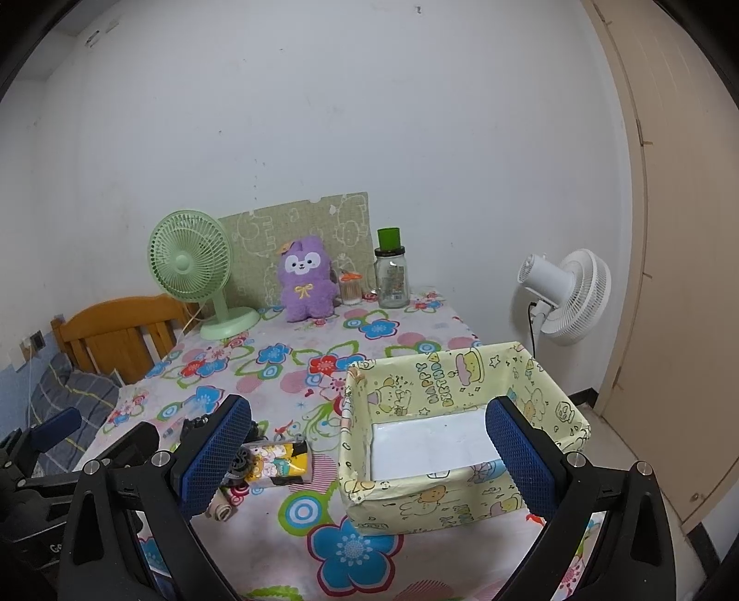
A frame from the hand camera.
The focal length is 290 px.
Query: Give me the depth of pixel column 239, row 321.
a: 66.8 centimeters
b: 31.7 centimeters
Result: a: 66.8 centimeters
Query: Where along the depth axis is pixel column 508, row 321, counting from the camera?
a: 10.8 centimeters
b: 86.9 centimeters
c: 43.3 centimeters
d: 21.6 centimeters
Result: b: 86.9 centimeters
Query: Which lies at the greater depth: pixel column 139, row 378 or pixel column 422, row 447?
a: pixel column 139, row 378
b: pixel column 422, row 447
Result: a: pixel column 139, row 378
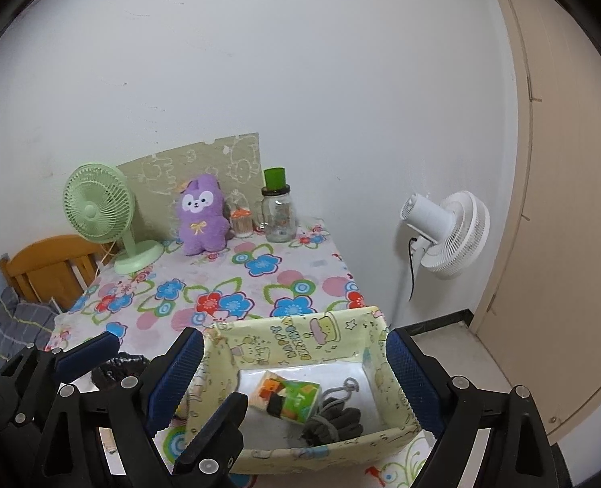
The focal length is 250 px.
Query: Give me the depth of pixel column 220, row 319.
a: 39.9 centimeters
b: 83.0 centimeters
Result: a: 39.9 centimeters
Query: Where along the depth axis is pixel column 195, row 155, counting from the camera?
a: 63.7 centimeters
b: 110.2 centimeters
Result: a: 63.7 centimeters
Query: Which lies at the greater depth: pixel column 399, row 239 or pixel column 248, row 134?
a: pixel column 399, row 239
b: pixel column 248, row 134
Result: a: pixel column 399, row 239
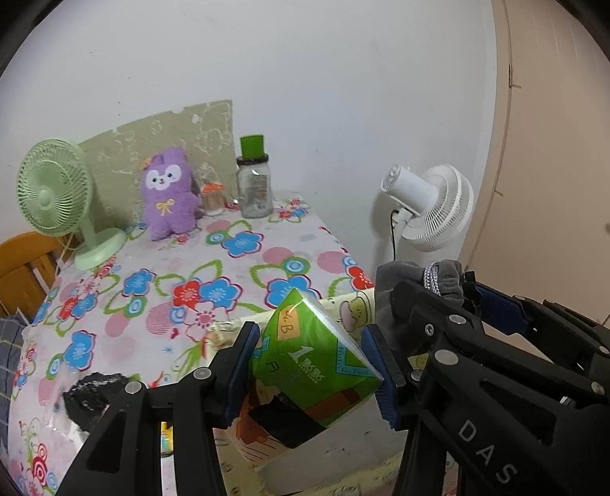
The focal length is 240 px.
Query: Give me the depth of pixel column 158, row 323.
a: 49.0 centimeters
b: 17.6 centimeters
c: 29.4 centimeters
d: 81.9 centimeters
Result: c: 29.4 centimeters
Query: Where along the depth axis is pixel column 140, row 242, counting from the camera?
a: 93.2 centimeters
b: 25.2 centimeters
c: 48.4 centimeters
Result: c: 48.4 centimeters
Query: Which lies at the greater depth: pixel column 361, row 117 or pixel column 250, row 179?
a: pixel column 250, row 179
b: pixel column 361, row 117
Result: b: pixel column 361, row 117
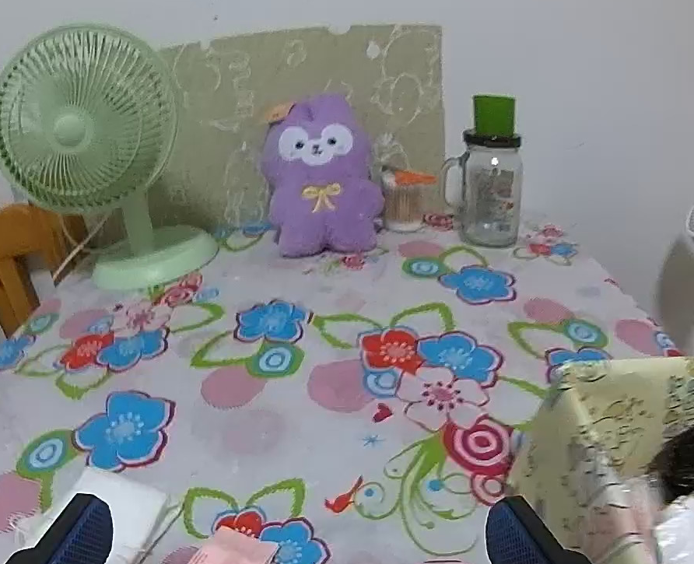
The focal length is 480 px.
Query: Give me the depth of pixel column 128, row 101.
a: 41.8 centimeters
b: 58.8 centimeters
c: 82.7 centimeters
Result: a: 41.8 centimeters
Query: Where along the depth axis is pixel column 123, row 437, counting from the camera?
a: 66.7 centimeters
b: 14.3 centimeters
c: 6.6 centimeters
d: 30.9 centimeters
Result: d: 30.9 centimeters
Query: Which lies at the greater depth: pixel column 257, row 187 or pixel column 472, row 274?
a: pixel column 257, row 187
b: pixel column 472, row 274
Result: a: pixel column 257, row 187
